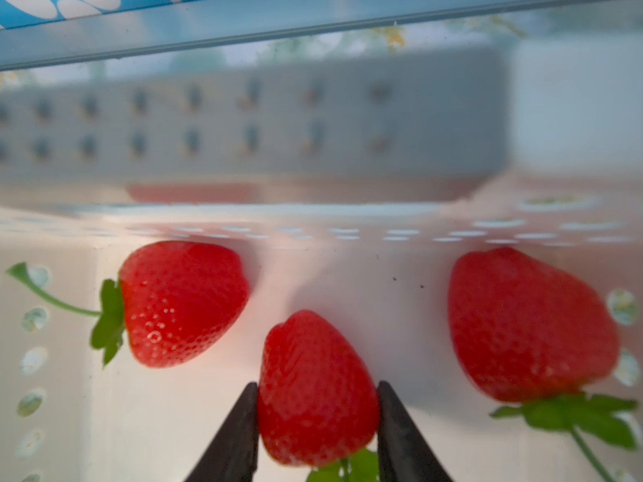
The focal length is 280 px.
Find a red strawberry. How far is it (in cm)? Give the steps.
Position in the image: (316, 391)
Opposite edges: (259, 388), (375, 388)
Span in pixels = 375 − 259 = 116 px
Actual span ≈ 3.6 cm
Distance = focal length × actual span / span in pixels = 280 × 3.6 / 116 = 8.7 cm
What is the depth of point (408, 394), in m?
0.101
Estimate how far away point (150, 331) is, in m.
0.086
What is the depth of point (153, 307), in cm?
8.6
